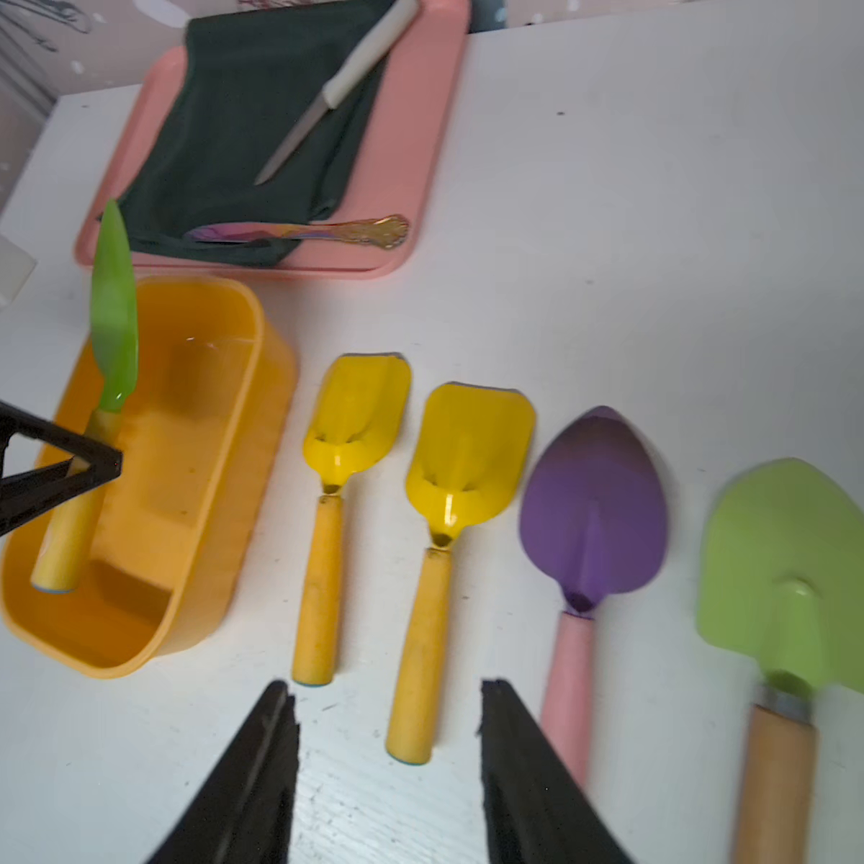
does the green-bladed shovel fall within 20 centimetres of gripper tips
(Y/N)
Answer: N
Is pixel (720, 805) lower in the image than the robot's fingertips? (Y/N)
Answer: Y.
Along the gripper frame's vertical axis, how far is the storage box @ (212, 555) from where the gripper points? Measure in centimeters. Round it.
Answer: Go 11 centimetres down.
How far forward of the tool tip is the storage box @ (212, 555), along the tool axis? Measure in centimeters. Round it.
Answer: About 17 centimetres.
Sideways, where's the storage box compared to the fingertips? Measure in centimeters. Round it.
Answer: Roughly 10 centimetres left.
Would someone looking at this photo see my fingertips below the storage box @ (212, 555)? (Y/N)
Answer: Y.
